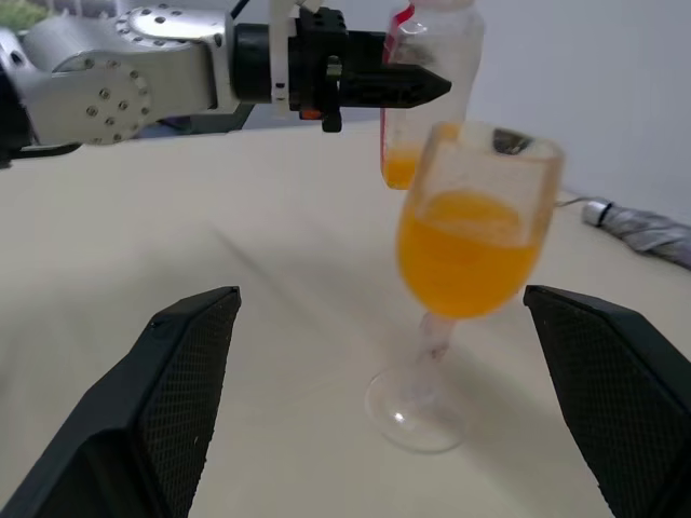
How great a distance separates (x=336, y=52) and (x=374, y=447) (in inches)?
9.43

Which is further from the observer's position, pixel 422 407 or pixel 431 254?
pixel 422 407

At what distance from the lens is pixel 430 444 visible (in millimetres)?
254

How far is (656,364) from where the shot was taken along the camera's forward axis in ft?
0.213

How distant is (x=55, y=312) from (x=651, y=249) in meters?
0.622

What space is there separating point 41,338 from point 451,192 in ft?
0.944

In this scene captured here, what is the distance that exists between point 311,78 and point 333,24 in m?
0.035

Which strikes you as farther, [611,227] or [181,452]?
[611,227]

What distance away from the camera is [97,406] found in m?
0.058

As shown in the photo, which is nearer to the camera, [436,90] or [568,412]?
[568,412]

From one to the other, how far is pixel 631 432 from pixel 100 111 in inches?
11.02

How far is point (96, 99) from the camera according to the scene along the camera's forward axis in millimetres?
239

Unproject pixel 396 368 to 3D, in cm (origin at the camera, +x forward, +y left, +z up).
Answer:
(30.4, -4.0, -7.8)

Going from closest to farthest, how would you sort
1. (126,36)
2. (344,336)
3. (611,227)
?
(126,36) → (344,336) → (611,227)

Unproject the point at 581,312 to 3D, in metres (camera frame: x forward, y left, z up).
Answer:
(0.081, -0.046, -0.010)

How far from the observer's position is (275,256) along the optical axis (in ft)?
1.360

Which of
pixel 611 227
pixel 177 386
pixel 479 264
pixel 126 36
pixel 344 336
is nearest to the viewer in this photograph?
pixel 177 386

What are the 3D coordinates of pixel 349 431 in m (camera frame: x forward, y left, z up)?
(0.255, -0.005, -0.103)

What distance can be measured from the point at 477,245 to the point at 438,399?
141mm

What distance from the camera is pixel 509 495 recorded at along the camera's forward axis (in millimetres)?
231

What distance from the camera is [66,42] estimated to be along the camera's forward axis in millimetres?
228

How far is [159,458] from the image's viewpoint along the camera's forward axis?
0.201ft

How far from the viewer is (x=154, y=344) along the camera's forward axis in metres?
0.069
